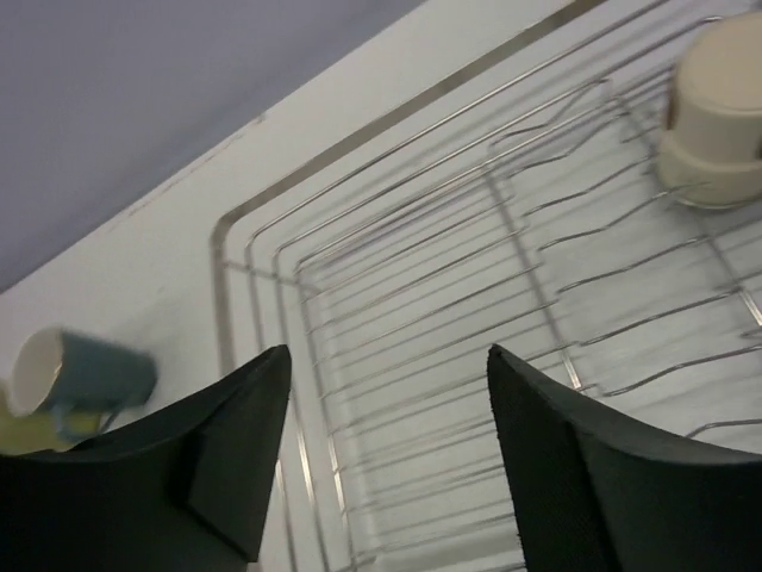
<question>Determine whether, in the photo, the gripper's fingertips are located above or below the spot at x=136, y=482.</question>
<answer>In the photo, the gripper's fingertips are above the spot at x=136, y=482.</answer>
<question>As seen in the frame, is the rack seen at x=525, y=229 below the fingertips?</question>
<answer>No.</answer>
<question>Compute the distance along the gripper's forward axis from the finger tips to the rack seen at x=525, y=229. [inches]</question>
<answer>The forward distance from the fingertips along the tool axis to the rack seen at x=525, y=229 is 7.7 inches.</answer>
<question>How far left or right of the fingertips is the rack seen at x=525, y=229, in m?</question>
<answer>Seen from the wrist camera, the rack seen at x=525, y=229 is offset from the fingertips by 0.108 meters to the right.</answer>
